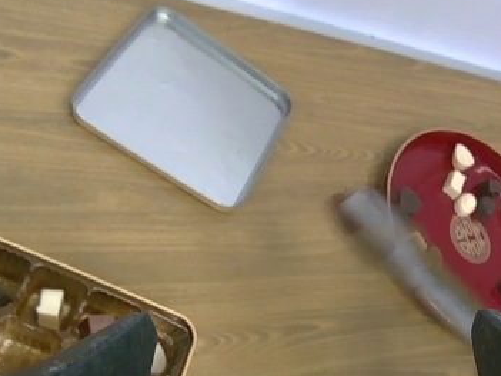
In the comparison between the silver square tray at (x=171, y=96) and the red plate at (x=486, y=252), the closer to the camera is the silver square tray.
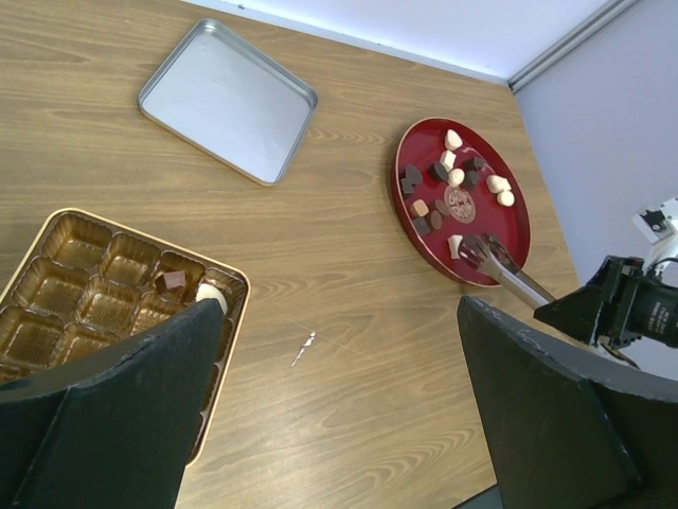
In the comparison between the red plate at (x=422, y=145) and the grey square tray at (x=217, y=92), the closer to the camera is the grey square tray.
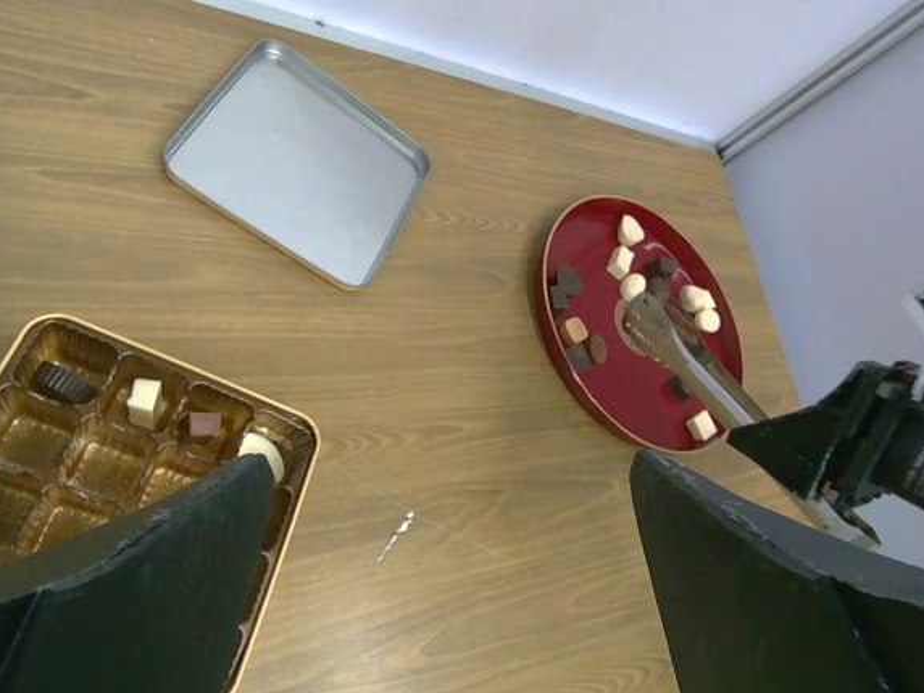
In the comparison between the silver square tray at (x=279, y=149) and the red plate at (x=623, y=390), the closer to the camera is the silver square tray.
